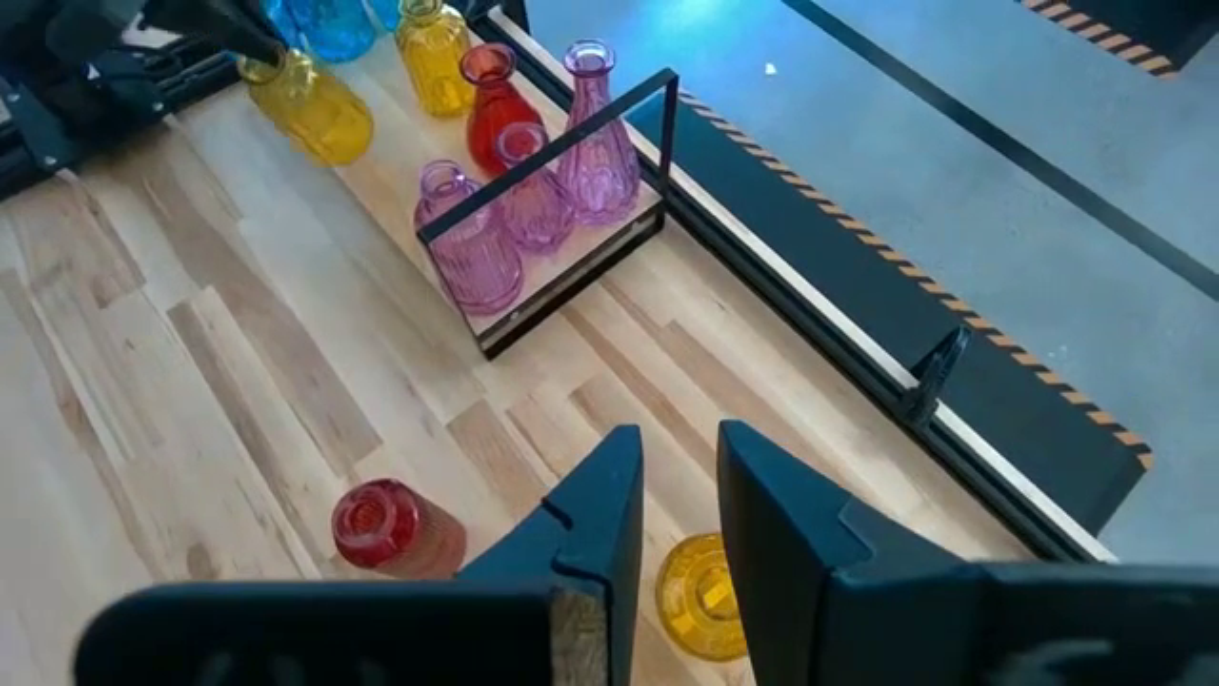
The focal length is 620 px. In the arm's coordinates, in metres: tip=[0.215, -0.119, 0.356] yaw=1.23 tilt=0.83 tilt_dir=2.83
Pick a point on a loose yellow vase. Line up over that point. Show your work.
Loose yellow vase: at (696, 595)
Where the gripper would land: (660, 599)
Error right in the image ≈ 0.021 m
Error up in the image ≈ 0.001 m
Image right, in the arm's axes = (cos(yaw), sin(yaw)) = (cos(1.23), sin(1.23)) = (0.334, 0.942)
Image up, in the arm's axes = (-sin(yaw), cos(yaw)) = (-0.942, 0.334)
Move = error right * image right + error up * image up = 0.021 * (0.334, 0.942) + 0.001 * (-0.942, 0.334) = (0.006, 0.020) m
Target = tip + move = (0.215, -0.119) + (0.006, 0.020) = (0.221, -0.099) m
Length of the move = sqrt(0.006^2 + 0.020^2) = 0.021 m
Lined up already (within 0.02 m)? 0.021 >= 0.02, so no
